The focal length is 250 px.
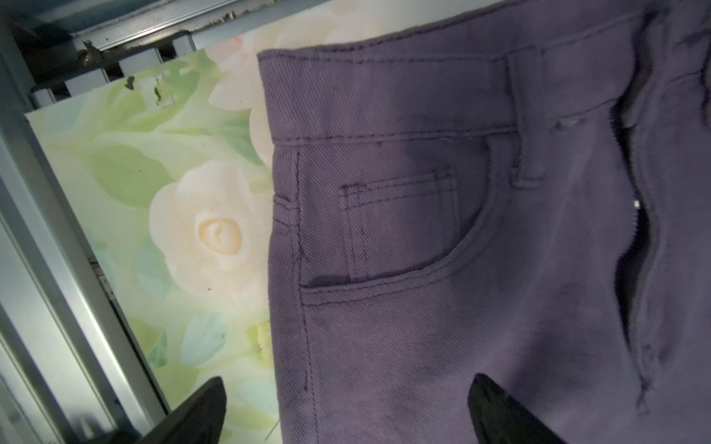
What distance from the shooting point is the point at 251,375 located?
0.449 feet

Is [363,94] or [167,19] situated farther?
[167,19]

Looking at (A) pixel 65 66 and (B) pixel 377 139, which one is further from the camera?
(A) pixel 65 66

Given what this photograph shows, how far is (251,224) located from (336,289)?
53 mm

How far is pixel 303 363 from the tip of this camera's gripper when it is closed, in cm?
3.8

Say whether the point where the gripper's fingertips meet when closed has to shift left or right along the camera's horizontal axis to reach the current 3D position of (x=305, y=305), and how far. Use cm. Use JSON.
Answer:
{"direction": "left", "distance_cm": 2.0}

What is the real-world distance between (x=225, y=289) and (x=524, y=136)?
165mm

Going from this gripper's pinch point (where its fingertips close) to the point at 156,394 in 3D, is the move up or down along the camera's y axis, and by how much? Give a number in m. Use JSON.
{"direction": "down", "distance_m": 0.029}

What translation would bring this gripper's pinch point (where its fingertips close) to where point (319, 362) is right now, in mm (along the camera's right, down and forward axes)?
(-13, 7, 32)

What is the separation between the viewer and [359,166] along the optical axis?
119 mm

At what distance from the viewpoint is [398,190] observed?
12.2 cm

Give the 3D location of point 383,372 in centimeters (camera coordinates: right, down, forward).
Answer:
(1.9, 6.4, 13.0)

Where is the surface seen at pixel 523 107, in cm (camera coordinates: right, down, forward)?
(8.4, -5.9, 11.9)

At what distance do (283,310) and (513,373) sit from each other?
134 millimetres

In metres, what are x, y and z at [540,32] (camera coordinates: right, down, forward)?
(0.090, -0.090, 0.116)

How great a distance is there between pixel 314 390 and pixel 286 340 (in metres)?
0.029

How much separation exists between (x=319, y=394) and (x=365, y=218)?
0.088 metres

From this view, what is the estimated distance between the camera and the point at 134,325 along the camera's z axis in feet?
0.423

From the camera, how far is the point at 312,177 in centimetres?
11.7

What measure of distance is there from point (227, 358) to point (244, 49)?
0.144 metres

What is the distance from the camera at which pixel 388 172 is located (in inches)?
4.76

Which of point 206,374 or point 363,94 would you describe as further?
point 206,374

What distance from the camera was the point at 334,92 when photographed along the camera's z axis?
111mm

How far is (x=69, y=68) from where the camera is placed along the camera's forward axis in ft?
0.488

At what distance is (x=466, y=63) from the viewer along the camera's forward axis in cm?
11.7
